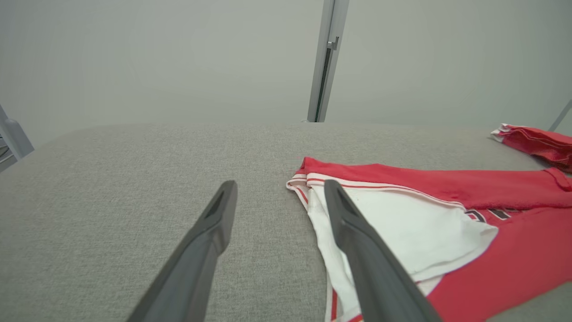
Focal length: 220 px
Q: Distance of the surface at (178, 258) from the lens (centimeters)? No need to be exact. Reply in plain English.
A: From where the picture was taken, the surface at (178, 258) is about 7 cm away.
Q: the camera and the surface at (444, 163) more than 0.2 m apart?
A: yes
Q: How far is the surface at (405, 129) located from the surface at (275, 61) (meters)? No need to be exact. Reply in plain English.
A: The Euclidean distance from the surface at (405, 129) to the surface at (275, 61) measures 0.42 m.
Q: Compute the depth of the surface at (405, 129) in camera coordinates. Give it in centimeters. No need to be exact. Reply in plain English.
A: The surface at (405, 129) has a depth from the camera of 45 cm.
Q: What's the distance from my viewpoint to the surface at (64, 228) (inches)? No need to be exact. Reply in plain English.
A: The camera sees the surface at (64, 228) at a depth of 8 in.
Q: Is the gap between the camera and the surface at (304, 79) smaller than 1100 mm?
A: yes
